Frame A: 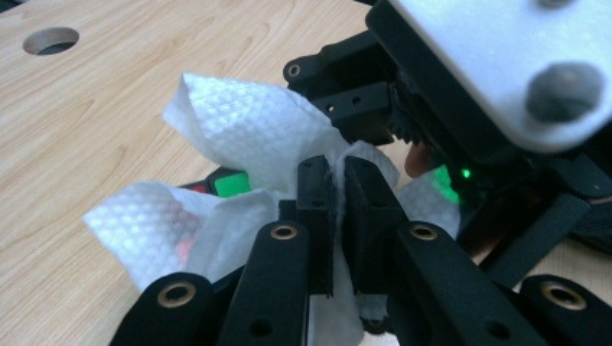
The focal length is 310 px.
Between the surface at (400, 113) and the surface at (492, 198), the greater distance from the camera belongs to the surface at (400, 113).
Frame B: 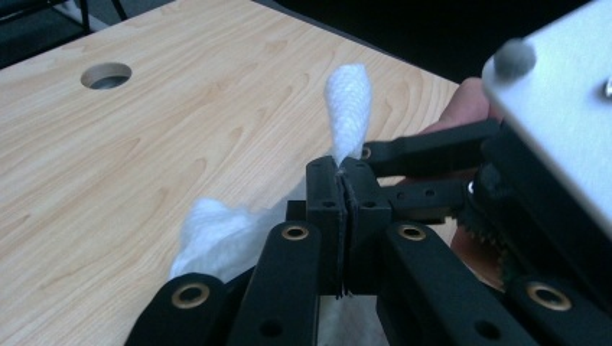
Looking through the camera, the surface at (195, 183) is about 25.6 cm away.
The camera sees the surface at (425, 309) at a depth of 5.4 cm.
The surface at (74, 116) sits 29.2 cm from the camera.
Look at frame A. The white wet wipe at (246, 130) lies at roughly 9.1 cm from the camera.
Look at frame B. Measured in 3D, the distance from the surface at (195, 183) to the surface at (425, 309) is 23.1 cm.
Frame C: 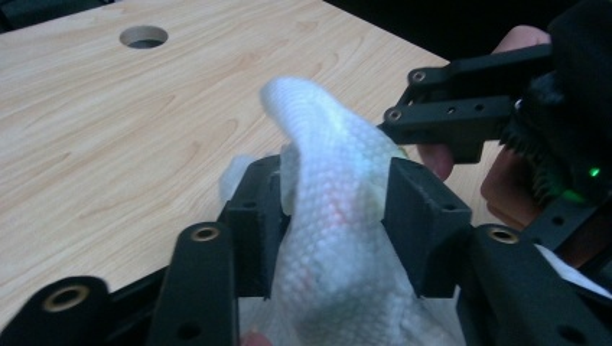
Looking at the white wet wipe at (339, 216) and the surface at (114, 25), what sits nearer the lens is the white wet wipe at (339, 216).
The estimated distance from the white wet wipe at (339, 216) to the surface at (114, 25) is 38.3 cm.
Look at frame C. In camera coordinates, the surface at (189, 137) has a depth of 26.2 cm.
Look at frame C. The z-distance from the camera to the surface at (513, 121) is 12.3 cm.
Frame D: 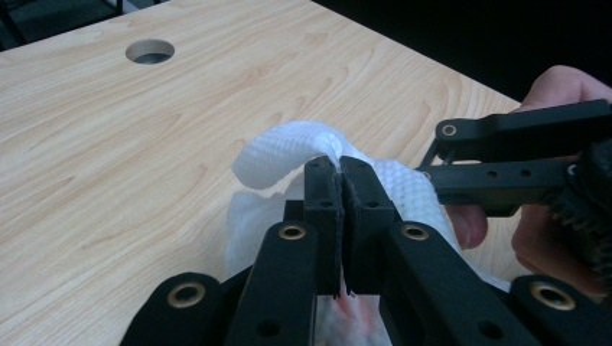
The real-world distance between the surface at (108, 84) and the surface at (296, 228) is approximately 30.6 cm.
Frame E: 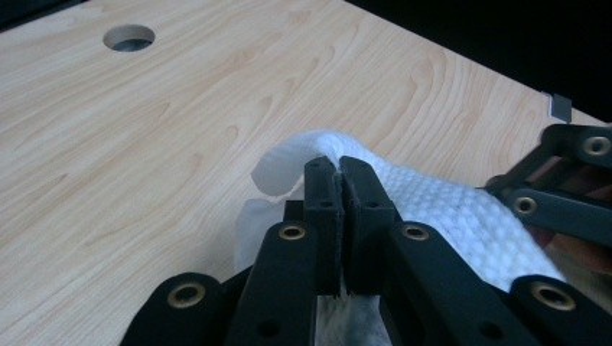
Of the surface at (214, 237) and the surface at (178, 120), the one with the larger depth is the surface at (178, 120).
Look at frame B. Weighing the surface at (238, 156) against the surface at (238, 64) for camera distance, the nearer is the surface at (238, 156).
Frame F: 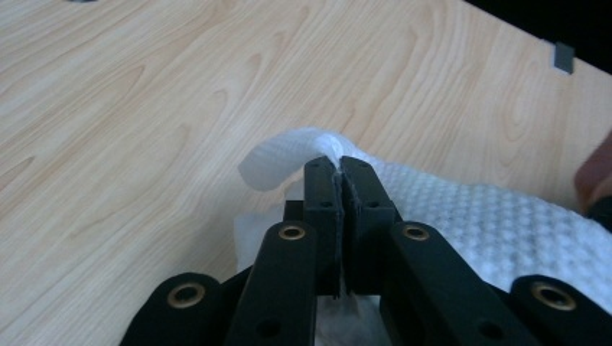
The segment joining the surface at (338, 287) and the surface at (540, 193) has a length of 24.4 cm.
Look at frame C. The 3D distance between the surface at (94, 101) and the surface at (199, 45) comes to 12.8 cm.
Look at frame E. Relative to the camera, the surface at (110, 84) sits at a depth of 28.3 cm.
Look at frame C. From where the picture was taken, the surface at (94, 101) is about 27.4 cm away.
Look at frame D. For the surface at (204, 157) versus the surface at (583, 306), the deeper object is the surface at (204, 157).
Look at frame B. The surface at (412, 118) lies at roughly 33.3 cm from the camera.
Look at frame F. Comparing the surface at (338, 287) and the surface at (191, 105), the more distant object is the surface at (191, 105).
